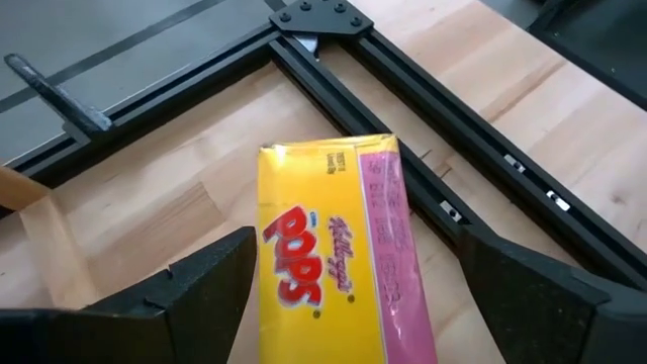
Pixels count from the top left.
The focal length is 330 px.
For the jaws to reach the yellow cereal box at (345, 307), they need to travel 1 cm to the left, 0 cm down and 3 cm back.
